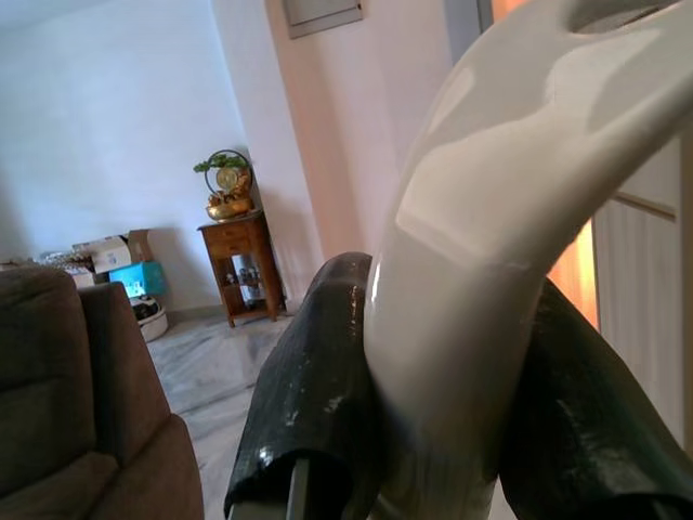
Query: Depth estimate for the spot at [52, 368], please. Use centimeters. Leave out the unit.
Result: 87.1
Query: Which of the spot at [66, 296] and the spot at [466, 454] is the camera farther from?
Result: spot at [66, 296]
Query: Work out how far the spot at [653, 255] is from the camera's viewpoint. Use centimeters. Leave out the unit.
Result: 87.5
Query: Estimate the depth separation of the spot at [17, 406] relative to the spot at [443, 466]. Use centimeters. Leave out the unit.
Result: 78.2
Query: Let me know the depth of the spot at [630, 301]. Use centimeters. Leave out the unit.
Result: 97.0
